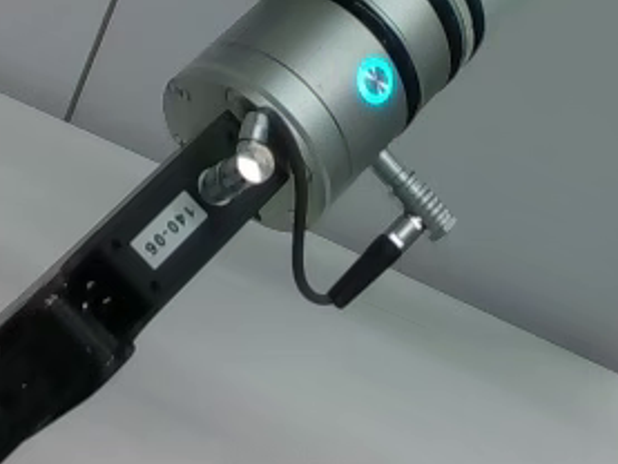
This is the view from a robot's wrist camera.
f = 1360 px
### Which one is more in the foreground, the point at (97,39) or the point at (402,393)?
the point at (402,393)

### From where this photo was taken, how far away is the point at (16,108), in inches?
31.5 inches

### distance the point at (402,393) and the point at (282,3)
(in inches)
11.1 inches

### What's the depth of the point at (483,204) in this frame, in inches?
31.9 inches

